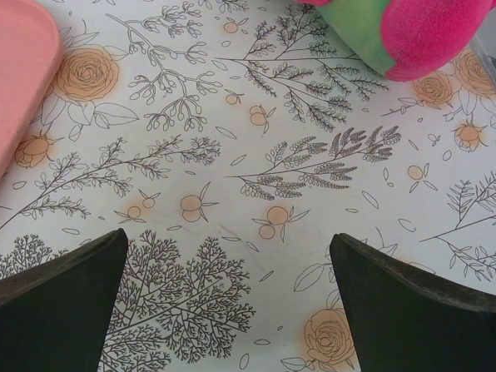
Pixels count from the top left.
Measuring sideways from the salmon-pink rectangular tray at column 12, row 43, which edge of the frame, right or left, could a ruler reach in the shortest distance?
left
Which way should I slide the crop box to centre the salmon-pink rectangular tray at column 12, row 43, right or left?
left
